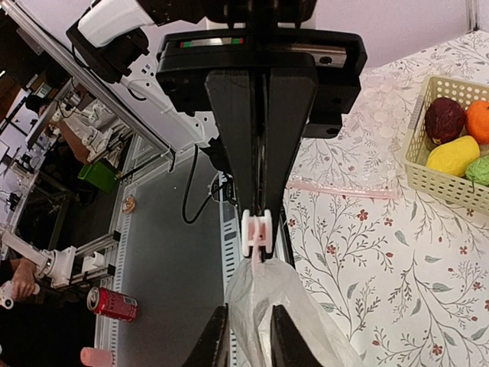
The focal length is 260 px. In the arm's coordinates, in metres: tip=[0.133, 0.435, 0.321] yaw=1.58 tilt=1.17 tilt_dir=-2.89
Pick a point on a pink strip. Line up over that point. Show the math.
Pink strip: at (344, 187)
Spot straight below the gripper: (356, 333)
Gap right in the picture ≈ 0.028 m, after correcting for the viewing angle (in raw pixels, the point is left of the landing spot)
Gap up in the picture ≈ 0.246 m
Picture right, in the arm's axes = (cos(yaw), sin(yaw)) = (cos(1.58), sin(1.58)) = (-0.009, 1.000)
Picture up, in the arm's axes = (-sin(yaw), cos(yaw)) = (-1.000, -0.009)
Move = gap right * picture right + gap up * picture up = 0.028 * (-0.009, 1.000) + 0.246 * (-1.000, -0.009) = (-0.246, 0.026) m
Goal = tip + move = (0.133, 0.435) + (-0.246, 0.026) = (-0.113, 0.461) m
Length of the move = sqrt((-0.246)^2 + 0.026^2) = 0.247 m
Lined up before the move (within 0.02 m)? 0.247 >= 0.02, so no
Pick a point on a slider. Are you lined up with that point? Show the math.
Slider: at (257, 233)
Spot straight below the gripper: (356, 333)
Gap right in the picture ≈ 0.012 m, after correcting for the viewing angle (in raw pixels, the point is left of the landing spot)
Gap up in the picture ≈ 0.027 m
Picture right, in the arm's axes = (cos(yaw), sin(yaw)) = (cos(1.58), sin(1.58)) = (-0.009, 1.000)
Picture up, in the arm's axes = (-sin(yaw), cos(yaw)) = (-1.000, -0.009)
Move = gap right * picture right + gap up * picture up = 0.012 * (-0.009, 1.000) + 0.027 * (-1.000, -0.009) = (-0.027, 0.012) m
Goal = tip + move = (0.133, 0.435) + (-0.027, 0.012) = (0.106, 0.447) m
Length of the move = sqrt((-0.027)^2 + 0.012^2) = 0.030 m
Lined up (within 0.02 m)? 0.030 >= 0.02, so no
